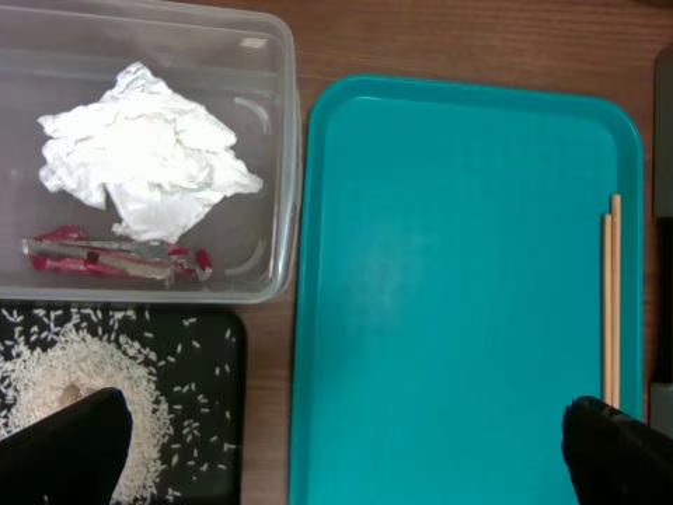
The camera sees the point at column 96, row 387 at a depth of 35.8 cm.
The estimated depth of the point at column 634, row 458 from the camera is 7.2 cm.
In the real scene, the point at column 498, row 121 and the point at column 445, row 208 are separated by 9.6 cm, point to point.
Comparing how far the point at column 498, row 121 and the point at column 182, row 153 are from the camera, the farther is the point at column 498, row 121.
The point at column 223, row 431 lies at a distance from the point at column 634, row 458 of about 34.6 cm.
The z-distance from the camera to the point at column 223, row 431 is 36.9 cm.
From the viewpoint of this photo, the point at column 241, row 229 is 37.6 cm away.
